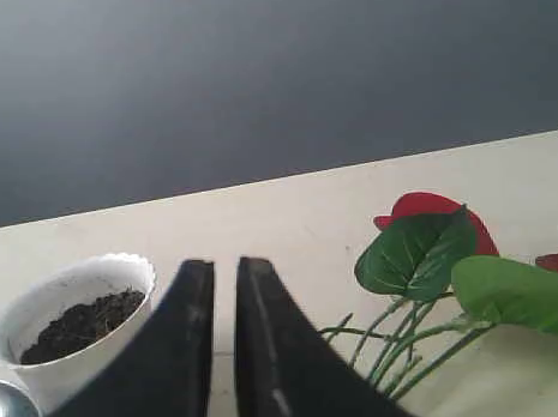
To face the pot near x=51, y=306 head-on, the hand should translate 5.4 inches left and 8.3 inches down.
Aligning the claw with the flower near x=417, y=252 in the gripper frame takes 5.1 inches right and 5.3 inches down.
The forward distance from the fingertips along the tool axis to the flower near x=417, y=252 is 9.6 inches.
